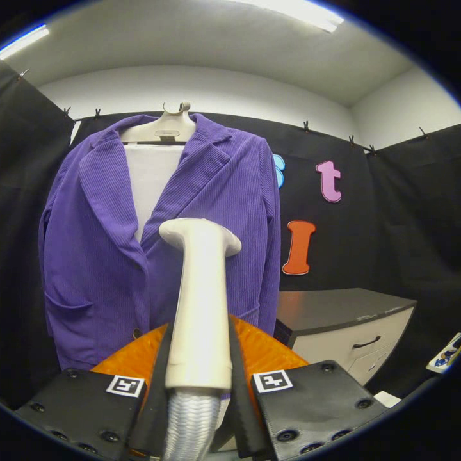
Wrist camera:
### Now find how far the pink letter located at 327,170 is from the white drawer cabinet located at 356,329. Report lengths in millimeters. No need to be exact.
About 1070 mm.

